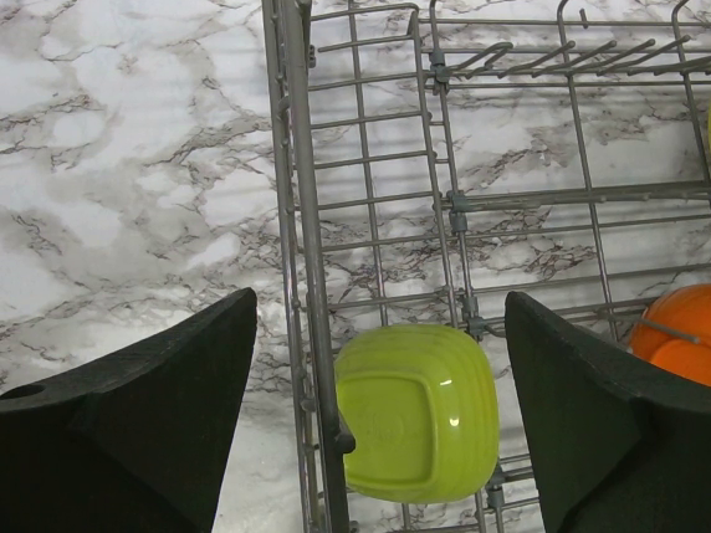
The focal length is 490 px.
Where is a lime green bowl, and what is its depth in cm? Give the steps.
Location: (415, 384)
Opposite edges: (411, 325), (426, 502)
Size in pixels = √((426 - 411)² + (502 - 325)²) = 178 px
Physical size ≈ 9.3 cm
Depth = focal length · physical size / size in pixels = 490 · 9.3 / 178 = 25.6 cm
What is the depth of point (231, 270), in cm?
35.3
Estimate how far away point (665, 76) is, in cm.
45.6
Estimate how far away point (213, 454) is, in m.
0.114
